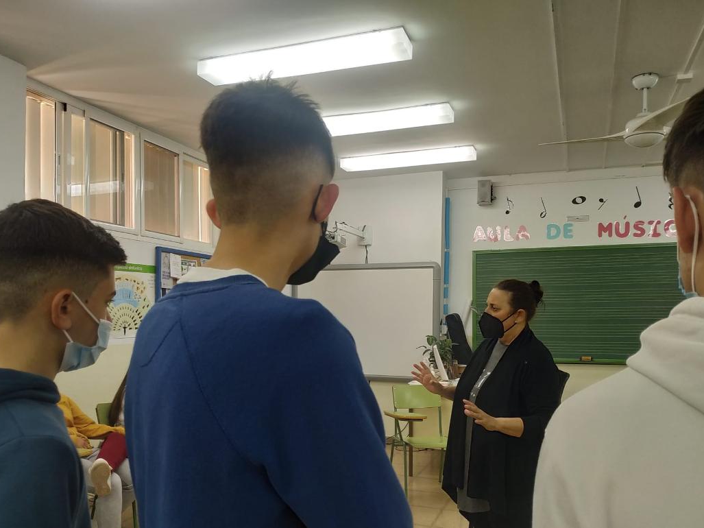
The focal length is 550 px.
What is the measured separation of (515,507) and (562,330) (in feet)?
13.2

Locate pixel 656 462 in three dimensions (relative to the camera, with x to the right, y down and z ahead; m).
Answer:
(0.33, 0.21, 0.61)

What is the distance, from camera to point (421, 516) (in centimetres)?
409

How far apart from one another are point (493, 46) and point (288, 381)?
3.37 m

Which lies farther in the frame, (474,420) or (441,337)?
(441,337)

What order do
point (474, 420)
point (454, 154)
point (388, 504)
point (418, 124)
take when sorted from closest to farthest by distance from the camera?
point (388, 504) → point (474, 420) → point (418, 124) → point (454, 154)

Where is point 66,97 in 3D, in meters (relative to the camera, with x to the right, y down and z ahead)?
(-2.20, -1.29, 4.20)

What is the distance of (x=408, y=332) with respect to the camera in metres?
6.15

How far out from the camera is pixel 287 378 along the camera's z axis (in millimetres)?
592

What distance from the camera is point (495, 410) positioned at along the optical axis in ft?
7.84

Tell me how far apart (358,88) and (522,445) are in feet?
9.04

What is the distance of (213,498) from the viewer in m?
0.61

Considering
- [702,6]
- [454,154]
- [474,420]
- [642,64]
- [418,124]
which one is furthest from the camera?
[454,154]

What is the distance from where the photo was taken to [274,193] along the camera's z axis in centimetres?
77

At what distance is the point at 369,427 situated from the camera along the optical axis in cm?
61

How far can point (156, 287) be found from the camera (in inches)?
199

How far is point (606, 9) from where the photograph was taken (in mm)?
3051

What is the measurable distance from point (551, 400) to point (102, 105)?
3994 mm

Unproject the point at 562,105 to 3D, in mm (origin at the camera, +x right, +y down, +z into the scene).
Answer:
(1628, -1225, 4357)

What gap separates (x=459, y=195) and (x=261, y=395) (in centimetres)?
620

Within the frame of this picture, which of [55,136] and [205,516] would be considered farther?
[55,136]

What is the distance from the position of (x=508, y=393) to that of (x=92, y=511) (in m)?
2.42
